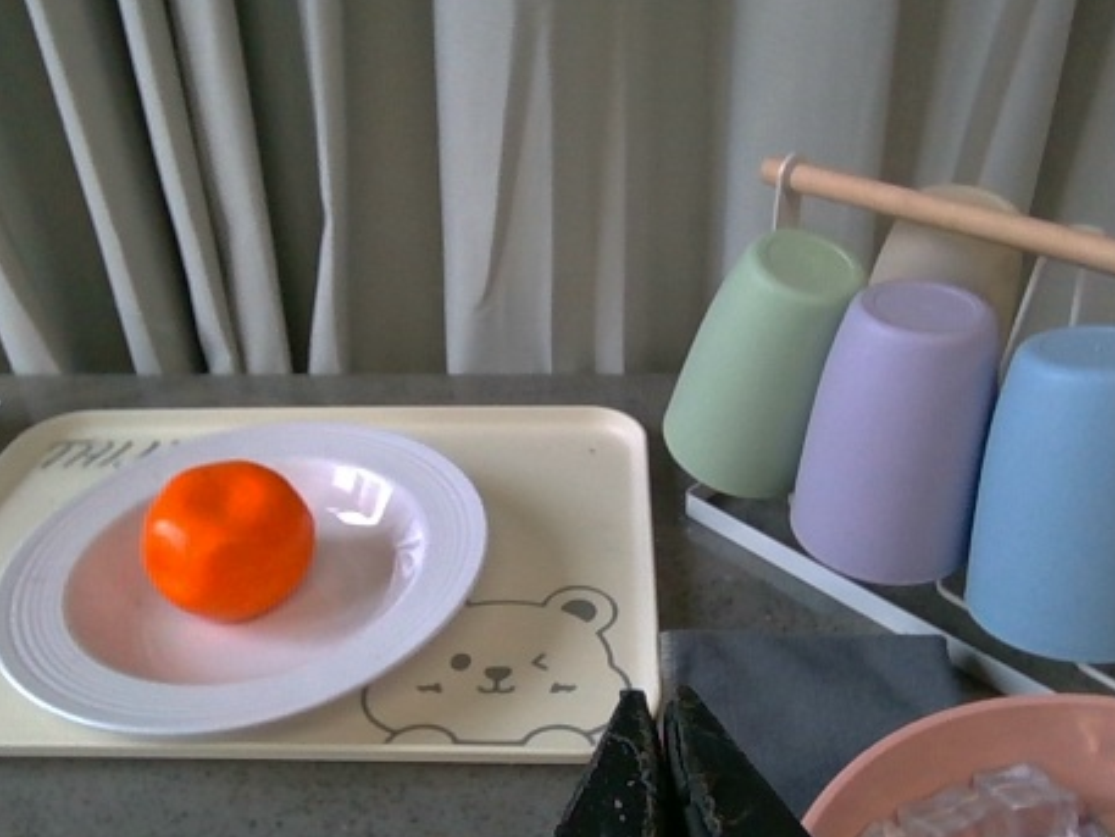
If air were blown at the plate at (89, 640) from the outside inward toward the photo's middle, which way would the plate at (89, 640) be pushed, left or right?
right
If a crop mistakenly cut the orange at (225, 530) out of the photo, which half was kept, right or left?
right
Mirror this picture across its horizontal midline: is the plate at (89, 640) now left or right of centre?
left
